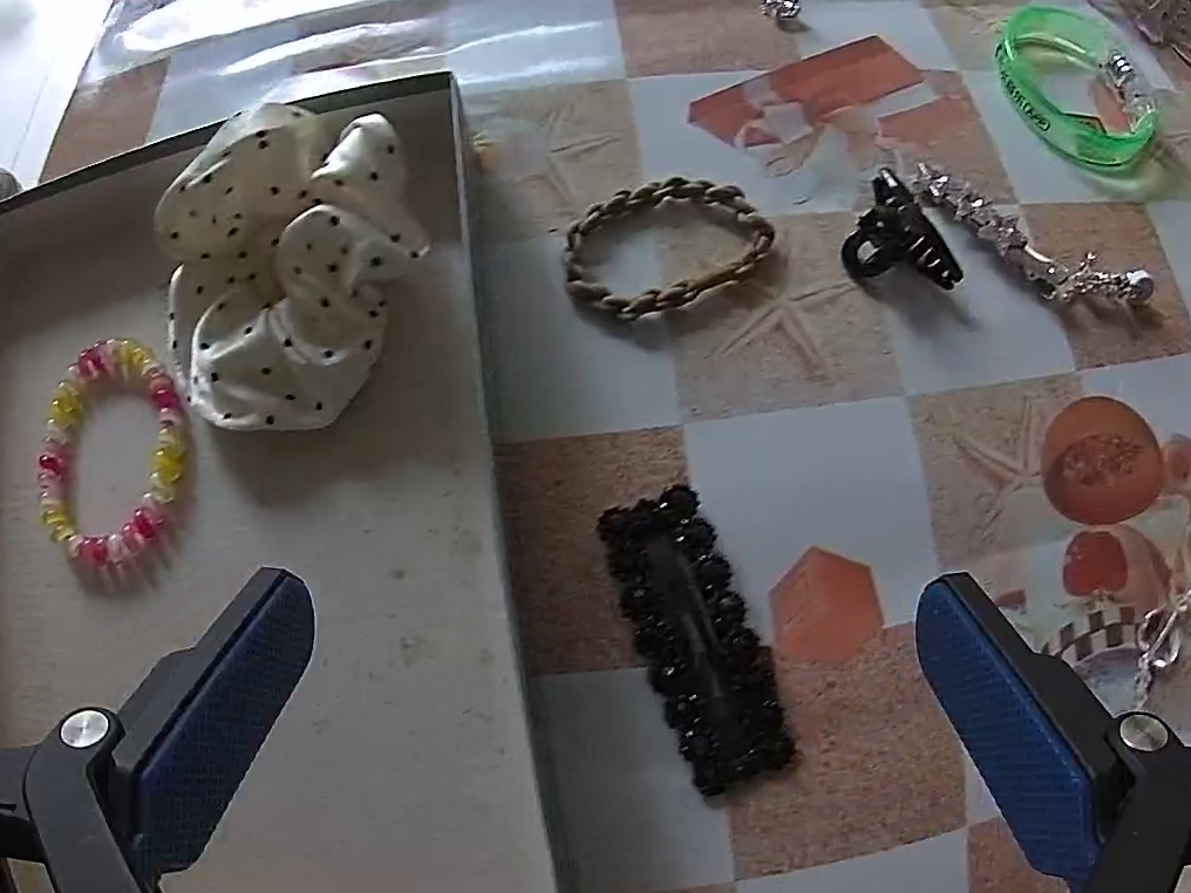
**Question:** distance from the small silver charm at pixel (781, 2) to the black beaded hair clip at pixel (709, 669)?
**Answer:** About 0.241 m.

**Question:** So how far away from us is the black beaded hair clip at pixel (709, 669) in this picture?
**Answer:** About 0.170 m.

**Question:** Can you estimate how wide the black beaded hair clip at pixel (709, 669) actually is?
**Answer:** About 0.027 m.

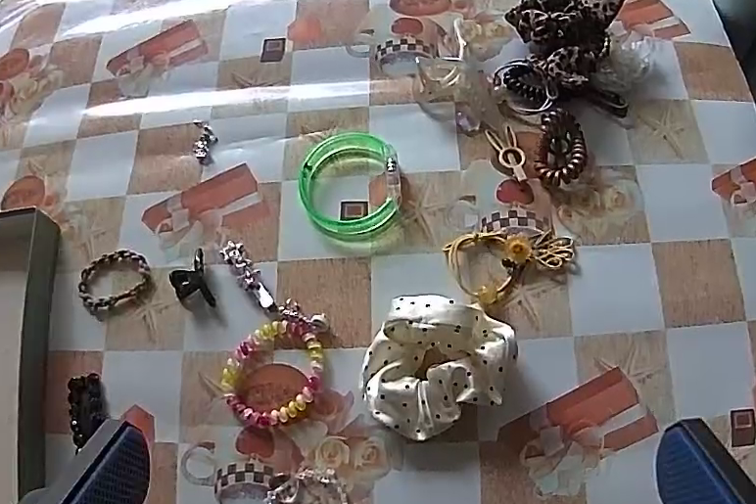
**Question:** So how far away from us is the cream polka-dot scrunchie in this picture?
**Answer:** About 0.355 m.

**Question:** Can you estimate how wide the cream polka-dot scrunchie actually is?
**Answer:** About 0.087 m.

